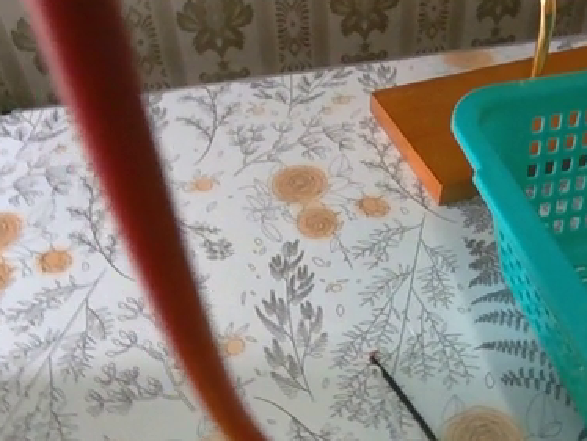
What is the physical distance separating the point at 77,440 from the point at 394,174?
0.26 metres

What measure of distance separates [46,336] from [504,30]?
0.53m

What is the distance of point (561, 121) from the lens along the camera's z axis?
12.47 inches

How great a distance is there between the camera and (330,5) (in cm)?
58.4

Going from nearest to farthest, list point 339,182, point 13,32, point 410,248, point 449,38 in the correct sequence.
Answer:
point 410,248, point 339,182, point 13,32, point 449,38

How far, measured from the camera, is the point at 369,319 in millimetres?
339

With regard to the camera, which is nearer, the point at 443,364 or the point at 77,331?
the point at 443,364

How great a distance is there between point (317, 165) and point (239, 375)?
17.6 centimetres

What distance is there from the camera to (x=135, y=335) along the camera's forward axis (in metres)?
0.34

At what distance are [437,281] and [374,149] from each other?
13.1 centimetres

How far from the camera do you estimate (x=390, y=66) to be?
0.53 meters

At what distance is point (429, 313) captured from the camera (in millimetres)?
339

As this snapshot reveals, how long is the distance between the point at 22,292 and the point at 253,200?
0.15 m

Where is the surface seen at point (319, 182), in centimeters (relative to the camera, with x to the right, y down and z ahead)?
(1.9, -2.6, 42.6)

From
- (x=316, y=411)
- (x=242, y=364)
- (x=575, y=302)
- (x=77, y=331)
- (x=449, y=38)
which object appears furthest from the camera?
(x=449, y=38)

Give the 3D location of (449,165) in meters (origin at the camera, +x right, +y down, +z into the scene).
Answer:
(0.104, -0.037, 0.403)

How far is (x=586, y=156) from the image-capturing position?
337mm

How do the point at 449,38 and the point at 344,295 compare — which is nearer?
the point at 344,295

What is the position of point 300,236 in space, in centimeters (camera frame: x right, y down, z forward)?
(0.5, 1.0, 39.0)

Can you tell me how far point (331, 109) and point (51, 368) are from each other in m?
0.28

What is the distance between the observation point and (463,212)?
0.39m

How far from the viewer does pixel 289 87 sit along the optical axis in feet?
1.70

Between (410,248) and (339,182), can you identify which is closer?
(410,248)
